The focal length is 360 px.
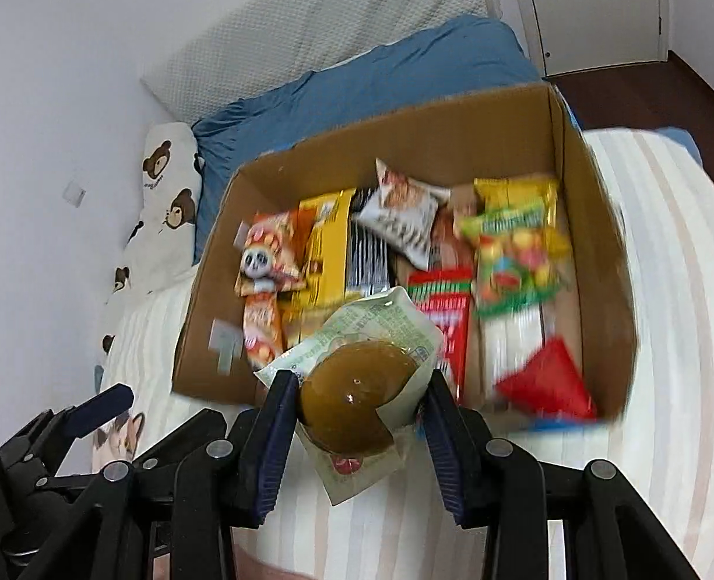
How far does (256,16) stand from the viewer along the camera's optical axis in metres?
1.128

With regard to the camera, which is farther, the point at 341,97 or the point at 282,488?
the point at 341,97

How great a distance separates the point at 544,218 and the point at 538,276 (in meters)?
0.050

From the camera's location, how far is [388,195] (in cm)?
31.3

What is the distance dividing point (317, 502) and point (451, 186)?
13.24 inches

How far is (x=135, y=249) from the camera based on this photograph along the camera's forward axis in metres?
1.152

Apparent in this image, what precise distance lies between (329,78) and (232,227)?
1.175 m

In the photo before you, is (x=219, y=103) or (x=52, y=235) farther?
(x=219, y=103)

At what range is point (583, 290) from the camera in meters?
0.245

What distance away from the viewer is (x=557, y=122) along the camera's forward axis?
0.238 metres

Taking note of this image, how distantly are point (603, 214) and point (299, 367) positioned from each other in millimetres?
198

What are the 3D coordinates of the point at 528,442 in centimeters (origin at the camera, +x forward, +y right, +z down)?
(23.2, 13.0, 11.5)

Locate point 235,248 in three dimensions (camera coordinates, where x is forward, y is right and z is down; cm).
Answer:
(36.8, -13.0, -4.4)

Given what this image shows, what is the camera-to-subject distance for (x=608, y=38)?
1.120 meters

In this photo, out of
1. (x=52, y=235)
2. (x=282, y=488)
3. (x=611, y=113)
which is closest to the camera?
(x=282, y=488)

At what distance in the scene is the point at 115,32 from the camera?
1057 mm

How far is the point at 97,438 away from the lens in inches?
18.27

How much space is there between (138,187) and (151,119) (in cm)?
39.5

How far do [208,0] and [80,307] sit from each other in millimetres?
1326

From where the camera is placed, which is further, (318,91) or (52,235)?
(318,91)

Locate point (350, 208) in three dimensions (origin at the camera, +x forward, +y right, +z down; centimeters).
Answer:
(35.1, -0.7, -8.0)

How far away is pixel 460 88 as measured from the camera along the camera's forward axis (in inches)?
35.91

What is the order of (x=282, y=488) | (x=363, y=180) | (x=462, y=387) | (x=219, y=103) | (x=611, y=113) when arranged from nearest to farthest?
(x=462, y=387), (x=282, y=488), (x=363, y=180), (x=611, y=113), (x=219, y=103)
